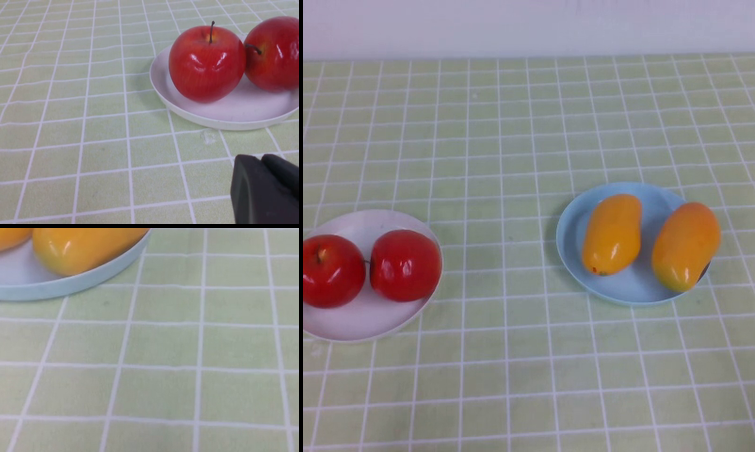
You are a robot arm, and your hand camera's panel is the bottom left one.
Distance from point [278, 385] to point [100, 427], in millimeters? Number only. 108
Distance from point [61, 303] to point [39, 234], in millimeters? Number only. 50
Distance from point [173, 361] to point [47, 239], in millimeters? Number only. 124
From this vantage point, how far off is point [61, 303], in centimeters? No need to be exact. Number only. 37
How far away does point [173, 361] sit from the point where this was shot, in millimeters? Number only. 317
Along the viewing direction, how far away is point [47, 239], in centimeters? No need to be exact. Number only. 35
